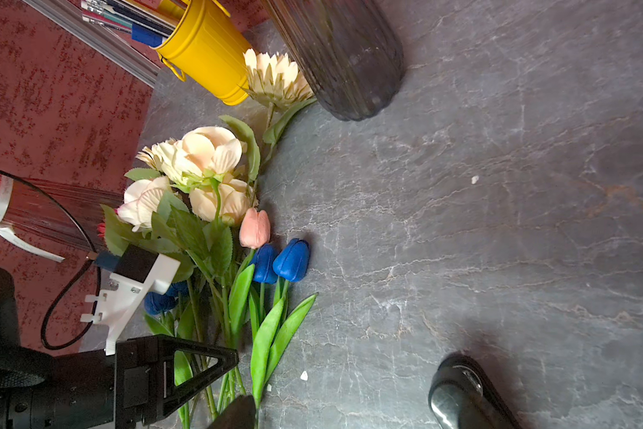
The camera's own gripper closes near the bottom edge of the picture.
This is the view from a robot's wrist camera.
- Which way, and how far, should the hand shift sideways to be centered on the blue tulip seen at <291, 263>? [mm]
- Left by 66 millimetres
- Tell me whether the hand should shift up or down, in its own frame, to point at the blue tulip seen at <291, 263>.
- Down
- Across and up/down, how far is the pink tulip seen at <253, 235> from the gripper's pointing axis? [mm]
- Left by 118 millimetres, down by 49 millimetres
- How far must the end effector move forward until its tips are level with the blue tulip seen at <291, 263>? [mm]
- 199 millimetres
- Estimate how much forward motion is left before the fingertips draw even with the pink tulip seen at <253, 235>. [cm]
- 24.3 centimetres
